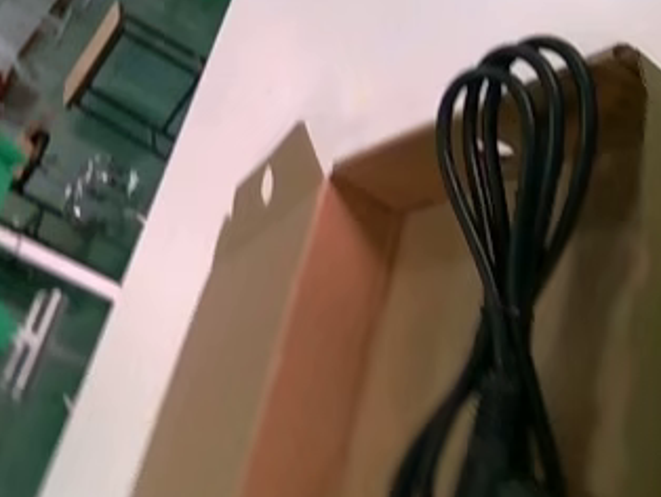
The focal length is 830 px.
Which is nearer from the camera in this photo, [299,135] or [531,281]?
[531,281]

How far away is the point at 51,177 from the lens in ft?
16.745

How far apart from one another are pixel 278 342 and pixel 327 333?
0.027 m

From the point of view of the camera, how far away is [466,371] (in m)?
0.327

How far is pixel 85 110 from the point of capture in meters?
3.666

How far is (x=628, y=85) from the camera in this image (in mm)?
329

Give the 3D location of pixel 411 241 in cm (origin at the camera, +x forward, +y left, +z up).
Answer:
(46.0, -4.2, 0.5)

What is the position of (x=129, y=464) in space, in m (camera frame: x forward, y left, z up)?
(0.627, 0.153, -0.165)

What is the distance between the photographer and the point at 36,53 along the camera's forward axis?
6.131m

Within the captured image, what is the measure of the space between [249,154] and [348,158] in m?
0.278

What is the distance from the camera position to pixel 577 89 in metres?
0.326

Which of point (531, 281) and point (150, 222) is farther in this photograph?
point (150, 222)

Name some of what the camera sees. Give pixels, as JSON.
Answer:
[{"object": "single cord", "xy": [504, 312]}]

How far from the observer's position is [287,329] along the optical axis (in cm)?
42.8

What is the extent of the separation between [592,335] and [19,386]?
13.742 feet

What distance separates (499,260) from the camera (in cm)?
32.8

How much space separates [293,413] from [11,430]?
12.692 ft

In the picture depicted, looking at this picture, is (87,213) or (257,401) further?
(87,213)
